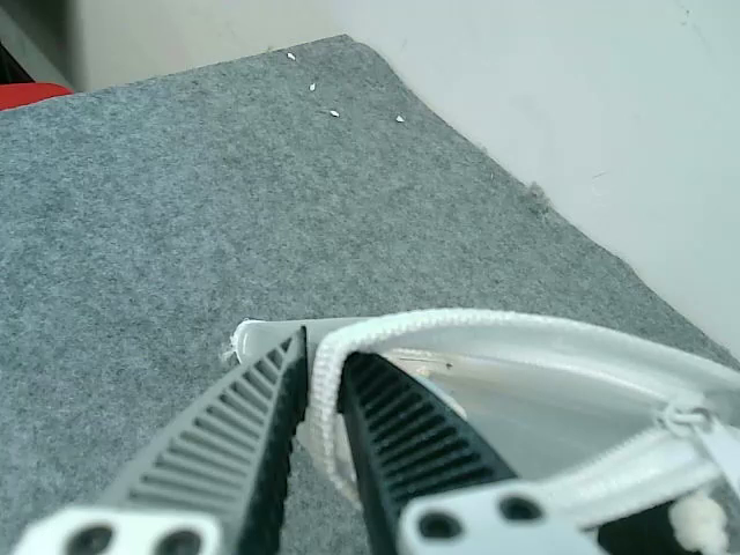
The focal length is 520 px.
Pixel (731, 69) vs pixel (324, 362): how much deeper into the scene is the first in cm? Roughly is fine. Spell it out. Twenty-seven centimetres
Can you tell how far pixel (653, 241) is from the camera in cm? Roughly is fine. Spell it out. Forty-nine centimetres
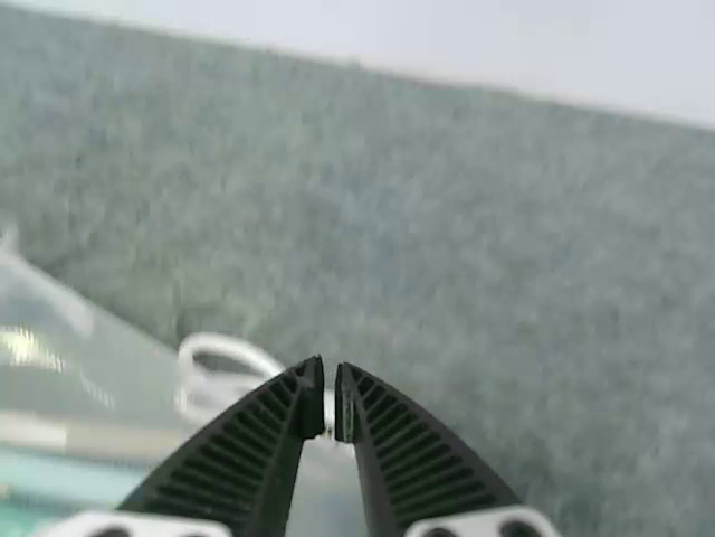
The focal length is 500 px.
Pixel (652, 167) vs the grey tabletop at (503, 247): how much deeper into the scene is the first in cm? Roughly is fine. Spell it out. Six centimetres
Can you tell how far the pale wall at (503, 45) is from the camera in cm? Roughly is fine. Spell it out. Thirty-seven centimetres
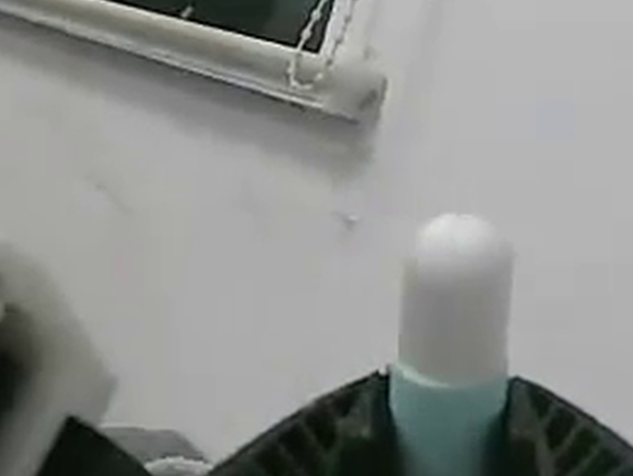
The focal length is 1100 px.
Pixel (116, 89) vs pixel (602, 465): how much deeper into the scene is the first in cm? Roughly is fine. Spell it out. Seventy-seven centimetres
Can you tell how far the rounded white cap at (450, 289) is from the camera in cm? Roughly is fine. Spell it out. Twelve centimetres
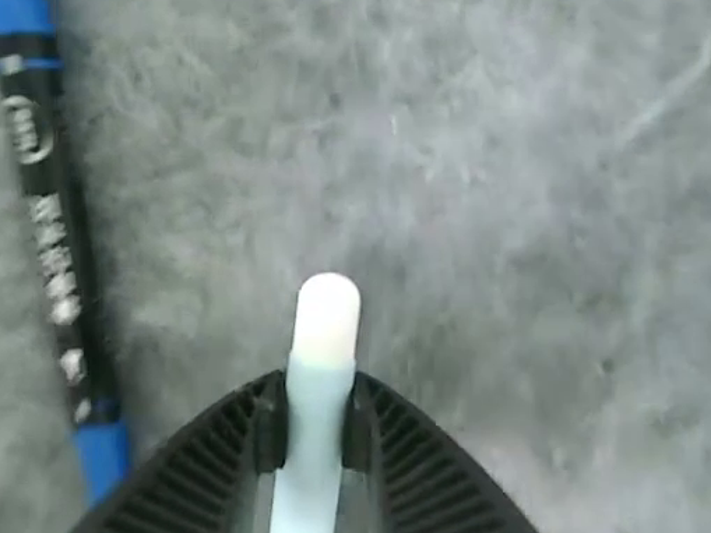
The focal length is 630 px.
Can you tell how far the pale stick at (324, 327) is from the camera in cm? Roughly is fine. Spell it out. Thirteen centimetres
